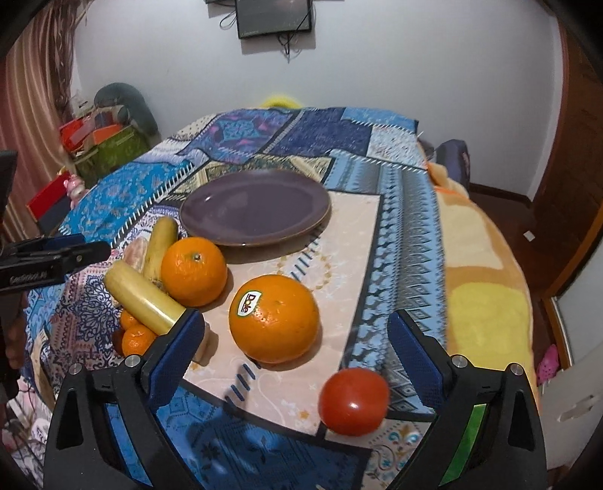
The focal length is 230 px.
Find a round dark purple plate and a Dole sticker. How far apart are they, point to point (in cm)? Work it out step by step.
Round dark purple plate: pixel (256, 210), depth: about 29.7 cm
Dole sticker: pixel (249, 303), depth: about 14.8 cm
Gap in the image plane: about 8.8 cm
Depth gap = 29.7 - 14.8 = 14.9 cm
Straight-line distance = sqrt(gap in the image plane^2 + depth gap^2) = sqrt(8.8^2 + 14.9^2) = 17.3 cm
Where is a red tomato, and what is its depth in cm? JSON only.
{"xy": [353, 401], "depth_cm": 11.1}
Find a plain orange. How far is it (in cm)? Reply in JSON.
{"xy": [194, 275], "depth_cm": 18.1}
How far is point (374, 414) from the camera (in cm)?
10.5
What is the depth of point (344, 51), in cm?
89.2
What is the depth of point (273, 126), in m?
0.53
